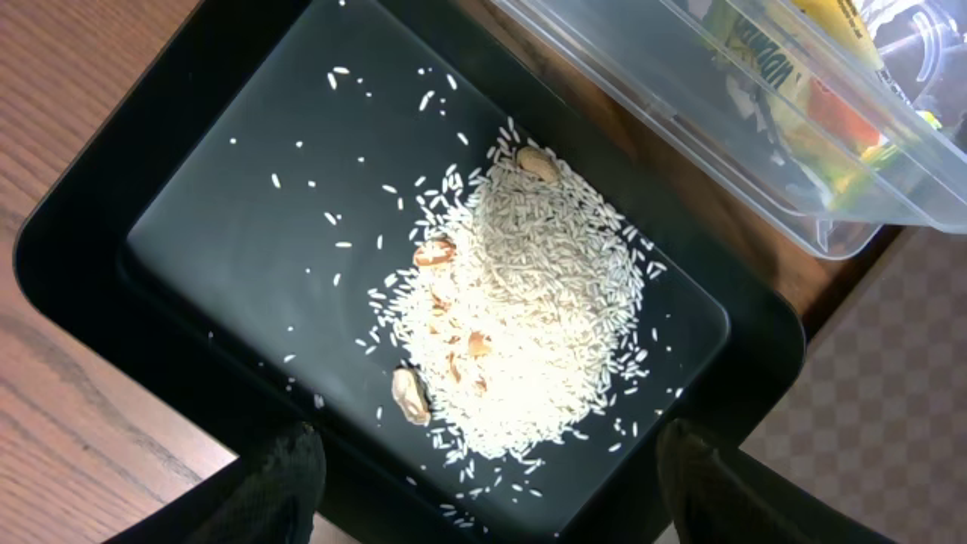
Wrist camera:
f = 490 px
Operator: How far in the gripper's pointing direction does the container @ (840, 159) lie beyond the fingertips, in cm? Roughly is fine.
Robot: About 11 centimetres.
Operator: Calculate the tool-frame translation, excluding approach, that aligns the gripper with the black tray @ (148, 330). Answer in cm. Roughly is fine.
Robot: Left: 15 centimetres / down: 4 centimetres.
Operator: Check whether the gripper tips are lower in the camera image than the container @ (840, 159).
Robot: Yes.
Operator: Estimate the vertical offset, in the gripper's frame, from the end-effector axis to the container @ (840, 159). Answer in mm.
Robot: Up: 30 millimetres.
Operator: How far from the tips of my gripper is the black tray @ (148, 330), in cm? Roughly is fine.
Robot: About 18 centimetres.
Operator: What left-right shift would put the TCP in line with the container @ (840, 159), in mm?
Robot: Right: 134 millimetres.
